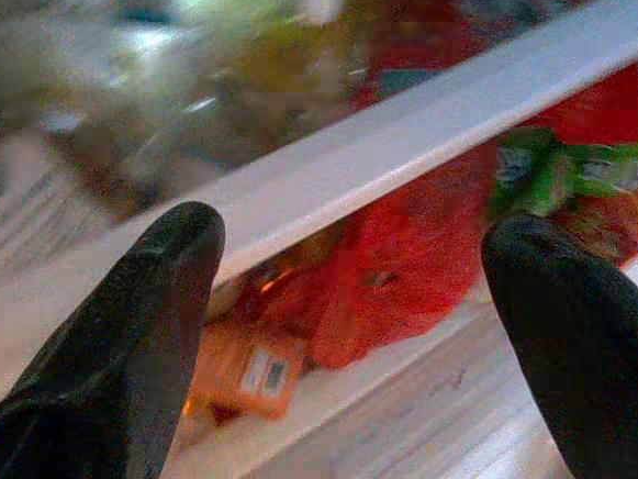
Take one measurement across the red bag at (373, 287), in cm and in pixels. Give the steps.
True size ≈ 15.2 cm
Endpoints: (310, 344), (490, 185)
Size in pixels = √((490 - 310)² + (344 - 185)²) = 240 px
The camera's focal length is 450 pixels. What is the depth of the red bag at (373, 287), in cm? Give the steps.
Depth = focal length × true size / size in pixels = 450 × 15.2 / 240 = 28.5 cm
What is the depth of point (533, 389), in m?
0.086
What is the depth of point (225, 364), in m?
0.274
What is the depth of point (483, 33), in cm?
28.9
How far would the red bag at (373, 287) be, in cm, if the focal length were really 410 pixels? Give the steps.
Depth = focal length × true size / size in pixels = 410 × 15.2 / 240 = 26.0 cm
